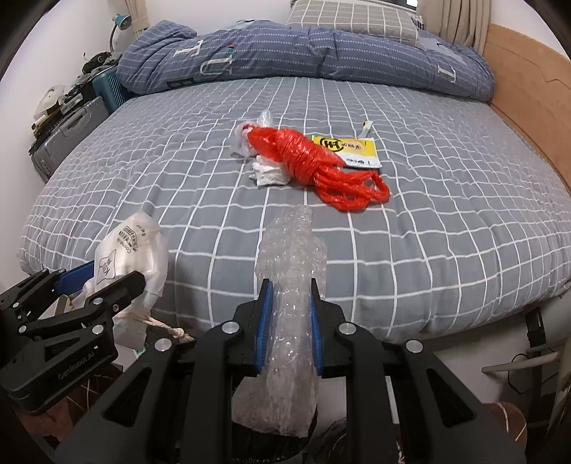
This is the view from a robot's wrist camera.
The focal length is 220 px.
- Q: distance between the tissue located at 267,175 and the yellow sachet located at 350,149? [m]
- roughly 0.150m
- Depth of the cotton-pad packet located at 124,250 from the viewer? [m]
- roughly 0.132m
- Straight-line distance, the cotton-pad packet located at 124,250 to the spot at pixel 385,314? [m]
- roughly 0.244m
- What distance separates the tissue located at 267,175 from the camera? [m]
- roughly 0.280m
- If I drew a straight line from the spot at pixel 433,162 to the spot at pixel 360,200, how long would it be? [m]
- roughly 0.220m
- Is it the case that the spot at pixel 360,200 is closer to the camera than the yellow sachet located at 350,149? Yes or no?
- yes
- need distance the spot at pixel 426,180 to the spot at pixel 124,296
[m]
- roughly 0.400m
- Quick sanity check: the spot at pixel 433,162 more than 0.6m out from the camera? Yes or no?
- no
